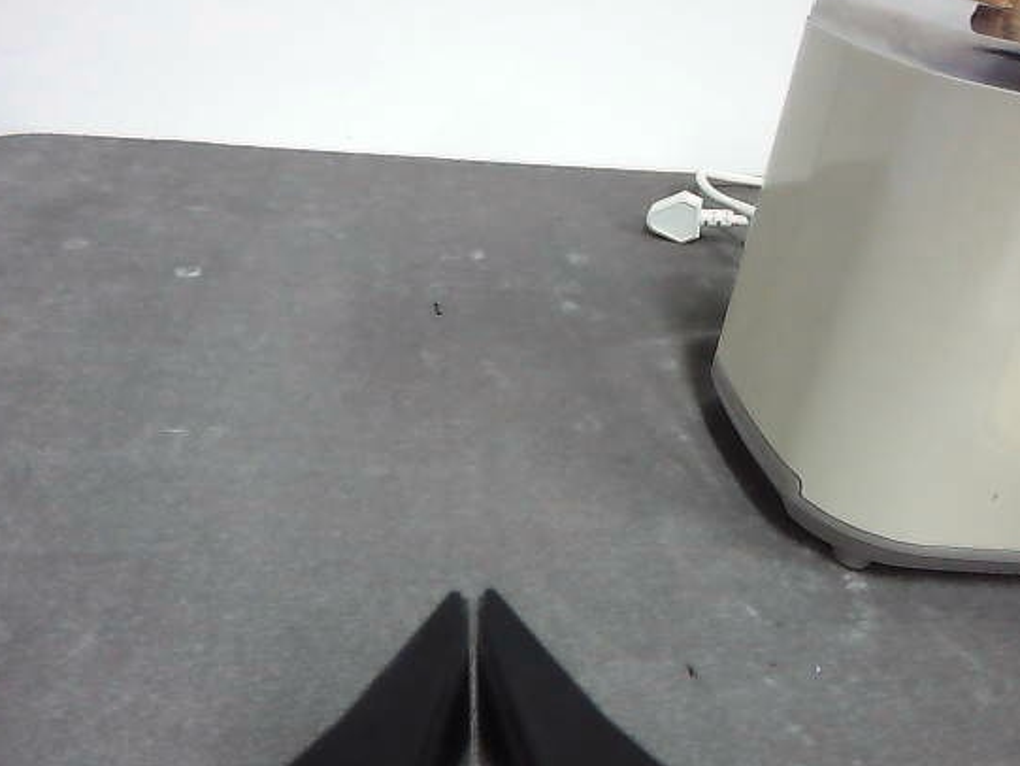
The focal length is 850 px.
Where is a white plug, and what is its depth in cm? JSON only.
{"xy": [679, 217], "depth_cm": 59.3}
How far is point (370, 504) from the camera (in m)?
0.331
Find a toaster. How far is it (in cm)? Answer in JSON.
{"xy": [888, 365], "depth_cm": 27.7}
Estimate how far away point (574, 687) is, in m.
0.090
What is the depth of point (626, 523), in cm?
33.4
